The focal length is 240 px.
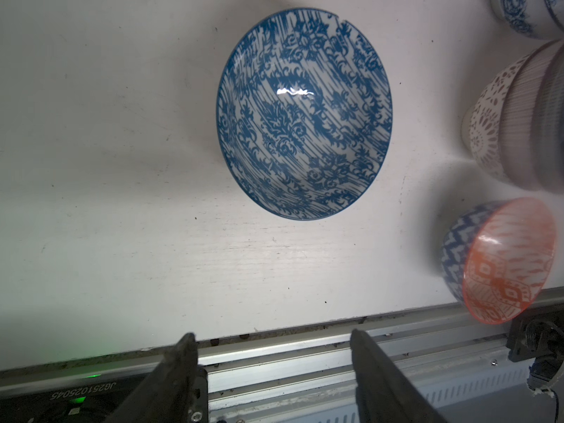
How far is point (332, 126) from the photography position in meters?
0.195

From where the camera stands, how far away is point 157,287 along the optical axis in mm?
197

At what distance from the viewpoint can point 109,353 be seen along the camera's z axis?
0.645ft

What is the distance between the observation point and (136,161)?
17.5 centimetres

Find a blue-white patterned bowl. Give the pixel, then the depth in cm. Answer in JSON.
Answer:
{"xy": [303, 113], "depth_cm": 19.3}

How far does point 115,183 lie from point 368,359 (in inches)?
7.53

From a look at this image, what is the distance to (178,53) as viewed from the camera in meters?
0.169

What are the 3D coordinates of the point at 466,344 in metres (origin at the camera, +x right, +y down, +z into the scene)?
(0.247, 0.168, 0.325)

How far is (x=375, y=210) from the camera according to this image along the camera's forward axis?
24.1 centimetres

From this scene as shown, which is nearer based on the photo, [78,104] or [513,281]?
[78,104]

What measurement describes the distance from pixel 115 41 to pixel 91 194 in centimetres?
10.1

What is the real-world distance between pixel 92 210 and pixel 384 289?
0.281 meters

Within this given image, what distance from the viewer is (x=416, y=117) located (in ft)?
0.765

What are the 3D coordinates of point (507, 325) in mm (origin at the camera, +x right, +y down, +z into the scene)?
(315, 149, 338)

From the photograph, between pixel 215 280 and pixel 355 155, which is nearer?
pixel 355 155

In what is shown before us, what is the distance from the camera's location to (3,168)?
6.08 inches

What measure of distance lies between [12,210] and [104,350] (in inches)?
4.77
